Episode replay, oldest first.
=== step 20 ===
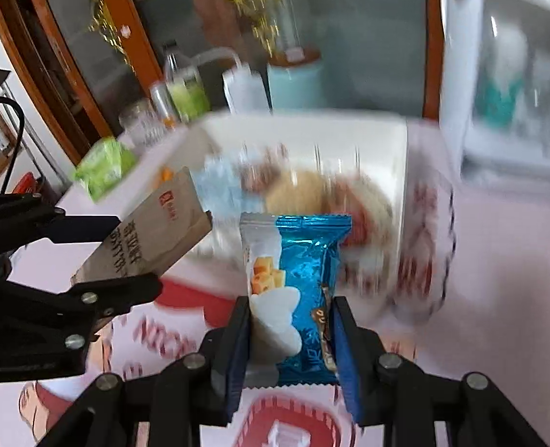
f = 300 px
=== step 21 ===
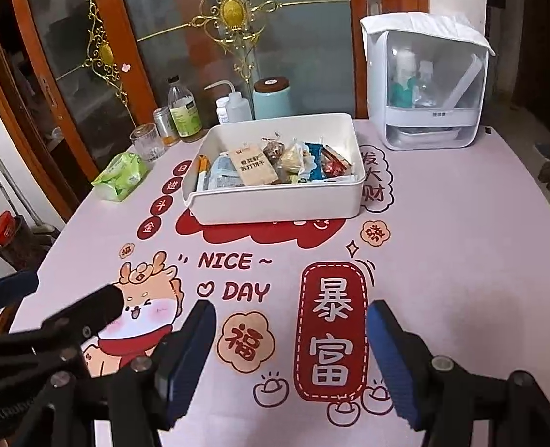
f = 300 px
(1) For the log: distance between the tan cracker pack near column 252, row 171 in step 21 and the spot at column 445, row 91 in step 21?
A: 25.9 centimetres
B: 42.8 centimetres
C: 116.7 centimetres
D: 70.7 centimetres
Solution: B: 42.8 centimetres
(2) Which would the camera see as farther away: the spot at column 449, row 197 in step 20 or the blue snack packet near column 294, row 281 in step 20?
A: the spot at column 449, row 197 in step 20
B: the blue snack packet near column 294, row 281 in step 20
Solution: A: the spot at column 449, row 197 in step 20
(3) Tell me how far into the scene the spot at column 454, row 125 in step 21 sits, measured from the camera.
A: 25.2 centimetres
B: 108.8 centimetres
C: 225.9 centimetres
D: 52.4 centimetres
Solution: D: 52.4 centimetres
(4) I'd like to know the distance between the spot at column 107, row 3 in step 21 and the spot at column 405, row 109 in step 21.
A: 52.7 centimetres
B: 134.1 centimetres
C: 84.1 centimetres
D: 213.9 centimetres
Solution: C: 84.1 centimetres
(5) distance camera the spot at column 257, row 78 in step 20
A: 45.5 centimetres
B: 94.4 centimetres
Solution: A: 45.5 centimetres
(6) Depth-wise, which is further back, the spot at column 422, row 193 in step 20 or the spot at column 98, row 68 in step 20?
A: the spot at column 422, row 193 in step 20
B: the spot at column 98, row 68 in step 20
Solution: B: the spot at column 98, row 68 in step 20
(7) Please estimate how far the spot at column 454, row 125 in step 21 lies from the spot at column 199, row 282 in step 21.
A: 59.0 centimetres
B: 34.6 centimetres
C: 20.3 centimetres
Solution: A: 59.0 centimetres
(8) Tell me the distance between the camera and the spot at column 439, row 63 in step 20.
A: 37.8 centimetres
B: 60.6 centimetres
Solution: A: 37.8 centimetres
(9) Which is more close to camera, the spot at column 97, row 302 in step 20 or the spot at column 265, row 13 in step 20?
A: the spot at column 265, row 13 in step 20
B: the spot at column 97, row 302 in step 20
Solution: B: the spot at column 97, row 302 in step 20
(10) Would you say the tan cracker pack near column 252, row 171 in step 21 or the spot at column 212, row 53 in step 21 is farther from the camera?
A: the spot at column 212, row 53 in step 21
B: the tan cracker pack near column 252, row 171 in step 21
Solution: A: the spot at column 212, row 53 in step 21
